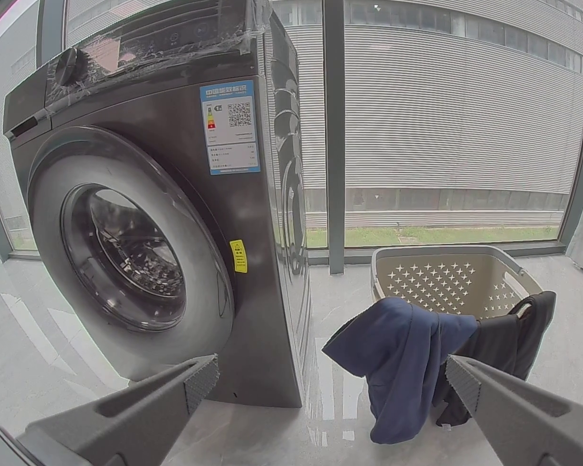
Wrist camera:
please estimate depth for the spot at <217, 54>
Report lengths in millimetres.
=> ~238 millimeters.
Distance from the spot at <100, 267> to the spot at <165, 230> (millimetres)?
=> ~315 millimeters.
How far does the spot at <281, 279> lie from the point of view of this shot (millimetres)?
=> ~380 millimeters.
Which is at less depth: the spot at <165, 230> or the spot at <415, 26>?
=> The spot at <165, 230>.
What's the distance to the spot at <154, 158> from the camera position (millimetres)?
=> ~309 millimeters.
quick q: the spot at <100, 267> farther from cam than the spot at <453, 262>?
=> No.
